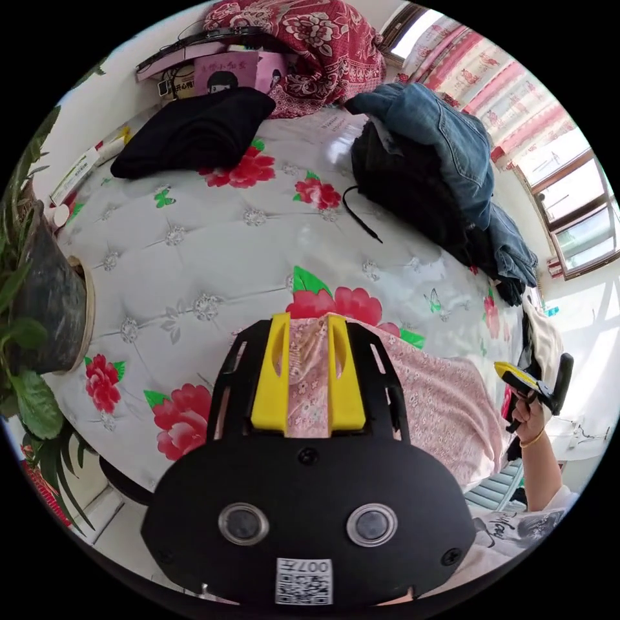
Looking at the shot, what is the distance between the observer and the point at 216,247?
206 mm

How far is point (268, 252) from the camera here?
8.81 inches

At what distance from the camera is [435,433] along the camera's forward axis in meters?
0.237

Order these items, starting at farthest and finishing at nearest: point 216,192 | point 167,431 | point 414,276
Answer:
1. point 414,276
2. point 216,192
3. point 167,431

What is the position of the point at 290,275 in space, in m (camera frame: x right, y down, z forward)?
(-0.027, -0.050, 0.226)

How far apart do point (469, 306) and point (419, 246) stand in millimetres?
202

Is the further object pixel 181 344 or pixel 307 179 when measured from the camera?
pixel 307 179

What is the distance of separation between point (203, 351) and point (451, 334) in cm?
41.8

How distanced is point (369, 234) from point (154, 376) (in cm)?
37.0

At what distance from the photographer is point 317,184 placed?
272mm

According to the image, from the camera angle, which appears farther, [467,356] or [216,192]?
[467,356]

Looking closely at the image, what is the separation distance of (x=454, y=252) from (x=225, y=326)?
0.495m

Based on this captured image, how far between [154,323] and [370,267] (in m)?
0.306

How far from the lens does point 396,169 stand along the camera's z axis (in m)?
0.230

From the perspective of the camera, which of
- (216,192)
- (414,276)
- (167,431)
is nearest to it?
(167,431)

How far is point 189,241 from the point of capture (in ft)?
0.647

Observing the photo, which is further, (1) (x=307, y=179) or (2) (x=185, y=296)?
(1) (x=307, y=179)

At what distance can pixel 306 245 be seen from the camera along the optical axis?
241mm

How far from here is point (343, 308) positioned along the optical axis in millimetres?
237

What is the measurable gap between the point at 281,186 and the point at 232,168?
0.097 meters

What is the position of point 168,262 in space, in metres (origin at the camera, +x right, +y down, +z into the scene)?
(-0.184, -0.067, 0.185)

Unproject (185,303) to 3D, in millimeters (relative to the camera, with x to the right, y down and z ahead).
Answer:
(-150, -14, 184)

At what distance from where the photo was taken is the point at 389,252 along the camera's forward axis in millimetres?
284
